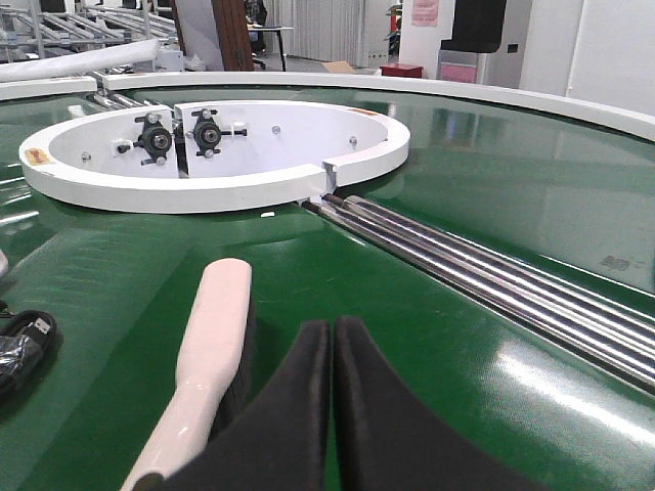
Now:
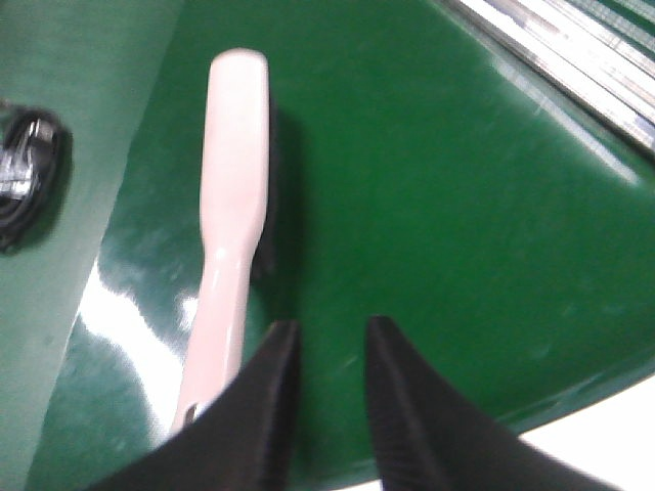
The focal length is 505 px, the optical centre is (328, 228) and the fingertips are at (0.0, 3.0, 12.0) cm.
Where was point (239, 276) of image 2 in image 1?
[208, 395]
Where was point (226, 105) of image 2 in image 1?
[214, 288]
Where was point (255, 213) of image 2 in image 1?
[230, 355]
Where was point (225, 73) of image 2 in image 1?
[216, 269]
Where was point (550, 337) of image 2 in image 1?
out of view
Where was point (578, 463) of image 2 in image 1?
out of view
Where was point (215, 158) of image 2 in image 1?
[198, 320]
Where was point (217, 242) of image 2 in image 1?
[189, 374]
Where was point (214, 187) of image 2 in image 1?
[193, 339]
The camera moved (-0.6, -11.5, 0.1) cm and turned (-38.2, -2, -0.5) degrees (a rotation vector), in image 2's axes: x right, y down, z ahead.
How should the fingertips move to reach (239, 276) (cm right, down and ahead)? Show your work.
In image 1: (208, 395)
Lens distortion: small
With the camera's turn undone = (208, 395) rotated by (38.2, 2, 0.5) degrees = (226, 44)
Disparity in y = 44 − 276 = -232 px
Pixels from centre = 44 − 228 = -184 px
Depth = (focal length × move down − pixels from centre × move ahead) / disparity = (505 × (-11.5) − (-184) × 0.1) / (-232) = (-5807.5 − (-18.4)) / (-232) = -5789.1 / (-232) = 25.0 cm
Right of the camera = (x − centre x) × depth / focal length = (239 − 328) × 25.0 / 505 = -4.4 cm
Down from the camera = (y − centre y) × depth / focal length = (276 − 228) × 25.0 / 505 = 2.4 cm
From the fingertips = (right, down, depth) − fingertips = (-4.4, 2.4, 25.0) − (0.0, 3.0, 12.0) = (-4.4, -0.6, 13.0) cm
Would closing now pinch that exact spot? no
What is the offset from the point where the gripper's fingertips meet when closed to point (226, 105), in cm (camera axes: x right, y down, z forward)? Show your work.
In image 1: (214, 288)
Lens distortion: small
With the camera's turn undone = (214, 288) rotated by (38.2, 2, 0.5) degrees = (217, -81)
Disparity in y = -81 − 105 = -186 px
Pixels from centre = -81 − 228 = -309 px
Depth = (focal length × move down − pixels from centre × move ahead) / disparity = (505 × (-11.5) − (-309) × 0.1) / (-186) = (-5807.5 − (-30.9)) / (-186) = -5776.6 / (-186) = 31.1 cm
Right of the camera = (x − centre x) × depth / focal length = (226 − 328) × 31.1 / 505 = -6.3 cm
Down from the camera = (y − centre y) × depth / focal length = (105 − 228) × 31.1 / 505 = -7.6 cm
From the fingertips = (right, down, depth) − fingertips = (-6.3, -7.6, 31.1) − (0.0, 3.0, 12.0) = (-6.3, -10.6, 19.1) cm
Would closing now pinch that exact spot? no
